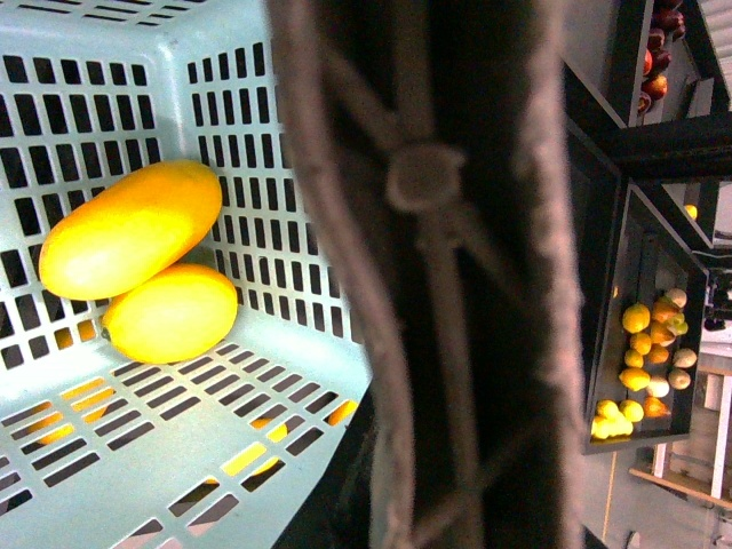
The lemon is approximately eight centimetres in width.
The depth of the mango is twenty-five centimetres.
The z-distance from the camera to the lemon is twenty-eight centimetres.
